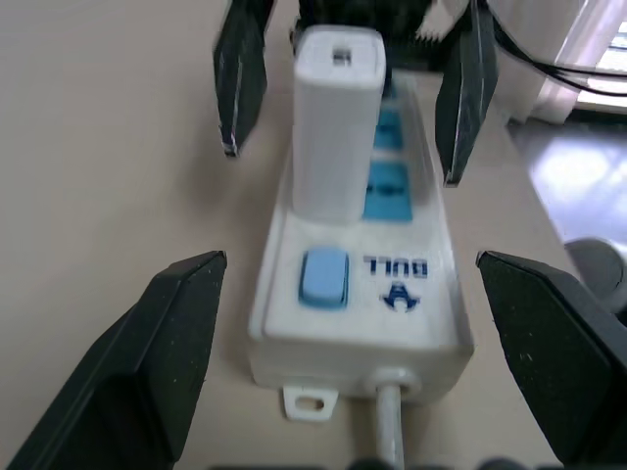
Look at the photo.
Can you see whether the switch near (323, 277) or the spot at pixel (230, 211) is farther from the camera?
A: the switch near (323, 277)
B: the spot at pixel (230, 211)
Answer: B
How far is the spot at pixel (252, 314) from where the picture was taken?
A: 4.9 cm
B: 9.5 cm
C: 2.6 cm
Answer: B
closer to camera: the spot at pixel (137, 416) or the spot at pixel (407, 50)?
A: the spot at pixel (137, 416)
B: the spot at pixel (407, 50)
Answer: A
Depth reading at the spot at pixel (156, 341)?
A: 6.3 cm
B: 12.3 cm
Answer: A
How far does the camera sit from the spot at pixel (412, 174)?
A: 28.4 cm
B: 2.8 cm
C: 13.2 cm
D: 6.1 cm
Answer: C
